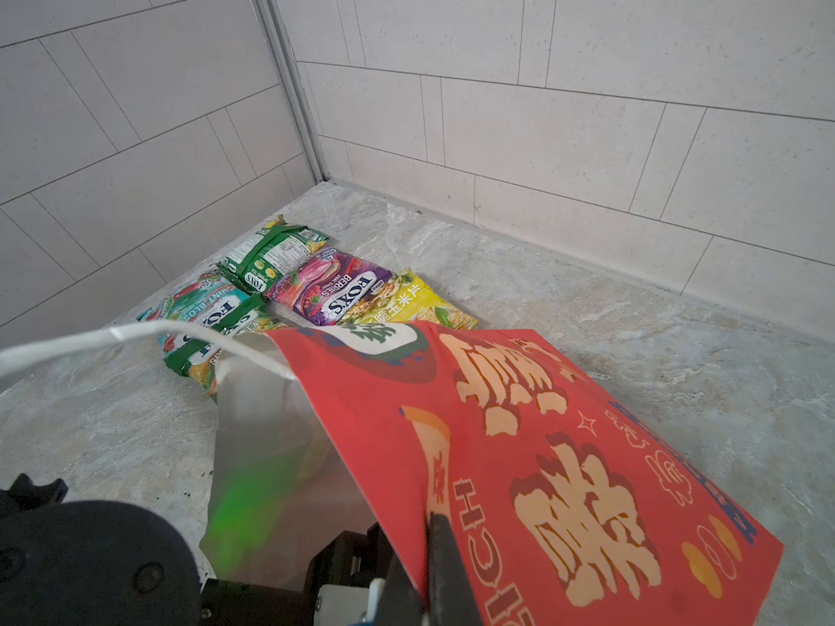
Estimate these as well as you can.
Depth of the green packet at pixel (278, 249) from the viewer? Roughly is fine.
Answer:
about 59 cm
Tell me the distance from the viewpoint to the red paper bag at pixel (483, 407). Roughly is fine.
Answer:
about 17 cm
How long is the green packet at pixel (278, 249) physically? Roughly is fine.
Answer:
about 15 cm
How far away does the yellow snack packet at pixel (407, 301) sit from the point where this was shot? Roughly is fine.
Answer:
about 46 cm
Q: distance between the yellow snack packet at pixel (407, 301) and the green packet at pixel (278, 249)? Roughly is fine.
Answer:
about 28 cm
